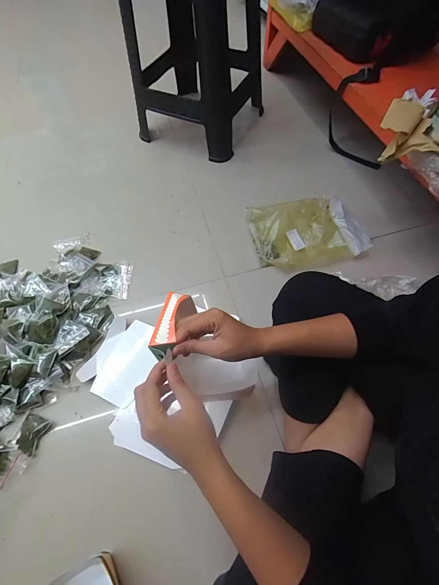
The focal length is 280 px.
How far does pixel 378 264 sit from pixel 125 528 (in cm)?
78.8

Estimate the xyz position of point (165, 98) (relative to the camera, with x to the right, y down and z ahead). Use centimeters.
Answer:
(-16.3, -59.2, 84.2)

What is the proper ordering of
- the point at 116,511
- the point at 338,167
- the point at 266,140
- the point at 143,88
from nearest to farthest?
the point at 116,511 < the point at 143,88 < the point at 338,167 < the point at 266,140

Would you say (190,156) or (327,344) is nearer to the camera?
(327,344)

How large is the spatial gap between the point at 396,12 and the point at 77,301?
1154 mm

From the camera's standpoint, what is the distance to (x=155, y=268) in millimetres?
750

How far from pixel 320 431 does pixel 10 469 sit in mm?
573

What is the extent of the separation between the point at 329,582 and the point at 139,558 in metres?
0.33

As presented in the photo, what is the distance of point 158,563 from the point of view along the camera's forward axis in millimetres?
460

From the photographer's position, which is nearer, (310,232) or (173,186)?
(310,232)

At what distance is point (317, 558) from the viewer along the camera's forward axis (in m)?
0.32

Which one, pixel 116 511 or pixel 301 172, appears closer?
pixel 116 511

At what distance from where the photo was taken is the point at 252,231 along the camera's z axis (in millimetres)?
764

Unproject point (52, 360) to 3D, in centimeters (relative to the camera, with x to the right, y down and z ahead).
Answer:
(-35.1, 14.2, 58.0)

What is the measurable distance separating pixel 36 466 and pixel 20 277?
45.0 centimetres

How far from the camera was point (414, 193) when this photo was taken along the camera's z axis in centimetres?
78.2

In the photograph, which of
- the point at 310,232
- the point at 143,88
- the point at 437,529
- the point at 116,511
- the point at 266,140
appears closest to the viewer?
the point at 437,529

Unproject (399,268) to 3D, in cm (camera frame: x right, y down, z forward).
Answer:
(45.6, -6.1, 69.8)

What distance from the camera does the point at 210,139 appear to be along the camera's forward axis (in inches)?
35.00

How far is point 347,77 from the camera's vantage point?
782 millimetres

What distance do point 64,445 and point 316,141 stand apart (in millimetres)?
1131

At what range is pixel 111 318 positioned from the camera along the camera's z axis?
0.66 m

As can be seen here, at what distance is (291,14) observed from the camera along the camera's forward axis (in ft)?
3.15
